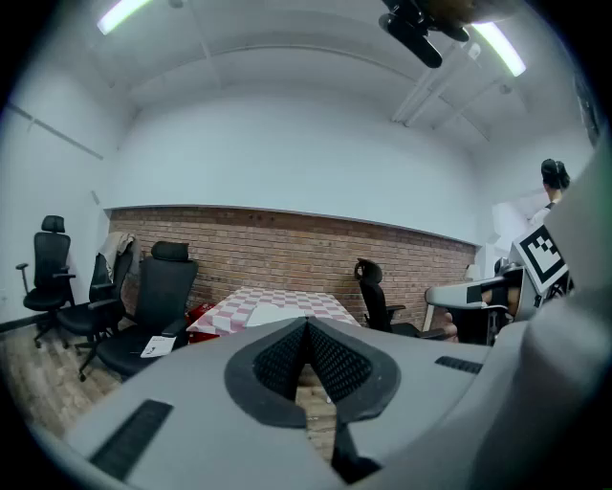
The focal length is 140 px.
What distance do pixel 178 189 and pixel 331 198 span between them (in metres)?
1.41

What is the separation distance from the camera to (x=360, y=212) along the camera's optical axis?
46.33 inches

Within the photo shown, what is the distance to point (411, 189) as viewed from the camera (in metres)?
1.24

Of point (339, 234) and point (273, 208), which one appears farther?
point (339, 234)

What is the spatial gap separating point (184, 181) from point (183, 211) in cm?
29.4

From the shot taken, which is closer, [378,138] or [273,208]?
[273,208]

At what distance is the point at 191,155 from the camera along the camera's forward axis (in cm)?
105.6

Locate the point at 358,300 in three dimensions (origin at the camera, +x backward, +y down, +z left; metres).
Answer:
(-1.266, 0.532, -0.498)

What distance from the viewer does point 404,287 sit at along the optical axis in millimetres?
1326

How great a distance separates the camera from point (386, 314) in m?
0.79

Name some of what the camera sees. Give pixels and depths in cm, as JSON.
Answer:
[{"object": "brick wall", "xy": [287, 249], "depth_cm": 123.8}]

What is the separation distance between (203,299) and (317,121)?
204.9 centimetres

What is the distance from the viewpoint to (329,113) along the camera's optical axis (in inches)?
46.61

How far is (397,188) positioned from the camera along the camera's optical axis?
122.2 cm

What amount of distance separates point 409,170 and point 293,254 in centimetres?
150.5

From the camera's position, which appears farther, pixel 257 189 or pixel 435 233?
pixel 435 233

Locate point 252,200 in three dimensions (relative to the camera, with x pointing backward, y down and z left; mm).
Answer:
(-1101, -358, 423)

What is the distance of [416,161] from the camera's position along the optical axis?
4.154 feet
